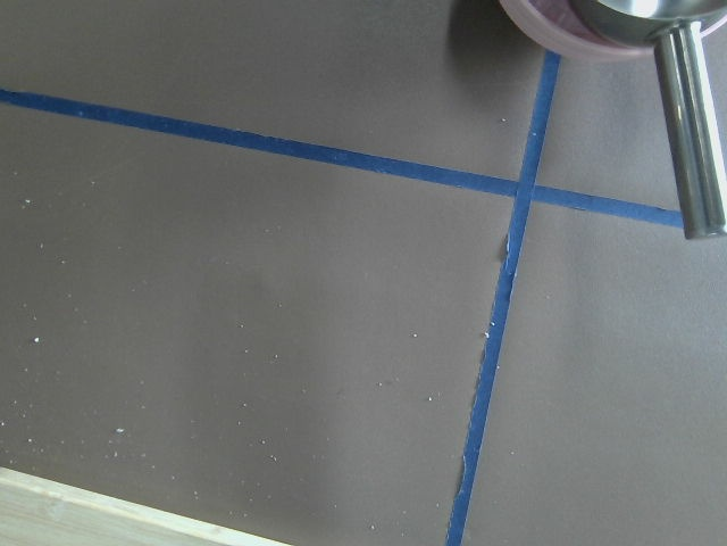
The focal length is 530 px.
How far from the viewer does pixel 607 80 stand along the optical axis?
33.1cm

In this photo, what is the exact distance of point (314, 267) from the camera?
340 mm

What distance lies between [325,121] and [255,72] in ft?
0.177

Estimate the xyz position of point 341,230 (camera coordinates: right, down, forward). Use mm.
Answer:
(-15, -26, 339)

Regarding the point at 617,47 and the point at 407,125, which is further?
the point at 407,125

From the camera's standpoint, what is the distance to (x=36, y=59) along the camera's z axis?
0.334 m

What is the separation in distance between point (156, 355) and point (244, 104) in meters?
0.173

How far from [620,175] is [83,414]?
1.257 feet

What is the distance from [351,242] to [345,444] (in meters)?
0.133

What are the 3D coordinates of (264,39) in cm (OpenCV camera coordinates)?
(-6.4, -14.6, 33.2)

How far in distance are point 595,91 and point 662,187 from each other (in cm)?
7.4

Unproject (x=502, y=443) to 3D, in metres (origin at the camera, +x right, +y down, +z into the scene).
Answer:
(0.091, 0.113, 0.346)

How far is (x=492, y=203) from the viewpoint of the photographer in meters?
0.336

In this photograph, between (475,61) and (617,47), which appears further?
(475,61)

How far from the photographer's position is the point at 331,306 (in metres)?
0.342

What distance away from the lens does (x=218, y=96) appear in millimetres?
334

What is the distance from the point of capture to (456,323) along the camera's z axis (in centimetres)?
34.1

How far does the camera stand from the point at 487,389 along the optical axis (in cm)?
34.4

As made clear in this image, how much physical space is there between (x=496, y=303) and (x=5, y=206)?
0.325m

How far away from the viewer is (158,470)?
35.0 cm
